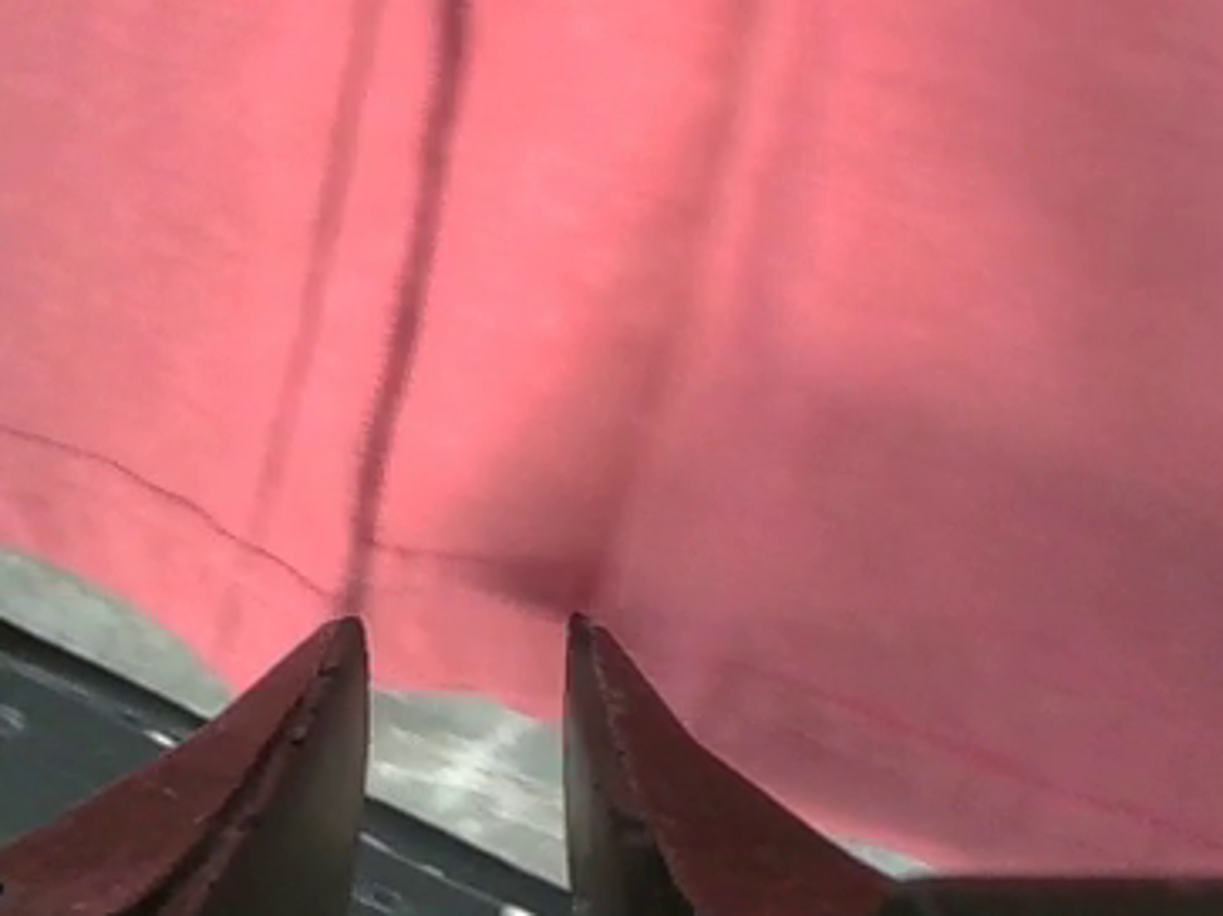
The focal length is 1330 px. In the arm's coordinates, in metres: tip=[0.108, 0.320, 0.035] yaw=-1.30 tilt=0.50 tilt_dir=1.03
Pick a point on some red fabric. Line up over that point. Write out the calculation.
Red fabric: at (881, 200)
Where the gripper would land: (517, 580)
Error right in the image ≈ 0.037 m
Error up in the image ≈ 0.051 m
Image right, in the arm's axes = (cos(yaw), sin(yaw)) = (cos(-1.30), sin(-1.30)) = (0.267, -0.964)
Image up, in the arm's axes = (-sin(yaw), cos(yaw)) = (0.964, 0.267)
Move = error right × image right + error up × image up = 0.037 × (0.267, -0.964) + 0.051 × (0.964, 0.267) = (0.059, -0.022) m
Target = tip + move = (0.108, 0.320) + (0.059, -0.022) = (0.167, 0.298) m
Distance to move = √(0.059² + (-0.022)²) = 0.063 m
Already lined up (within 0.02 m)? 0.063 ≥ 0.02, so no
